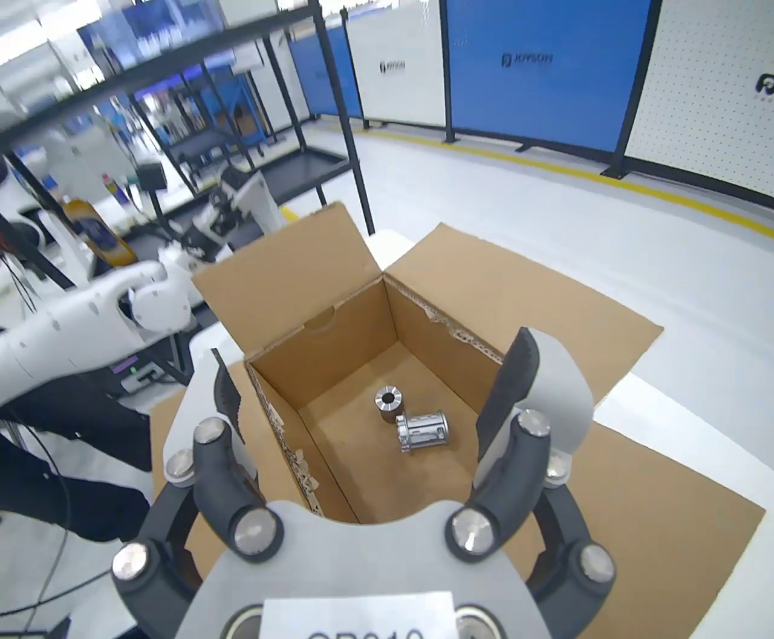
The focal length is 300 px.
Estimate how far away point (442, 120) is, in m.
2.598
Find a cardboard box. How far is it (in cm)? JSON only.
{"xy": [326, 329], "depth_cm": 43.5}
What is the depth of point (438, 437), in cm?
39.2
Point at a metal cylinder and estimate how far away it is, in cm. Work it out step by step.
Pixel: (420, 431)
Edge pixels: (398, 434), (447, 426)
Size in pixels = √((447 - 398)² + (434 - 426)²) = 50 px
Actual size ≈ 6.6 cm
Distance from the camera = focal length × actual size / size in pixels = 300 × 6.6 / 50 = 39.6 cm
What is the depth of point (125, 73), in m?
0.486
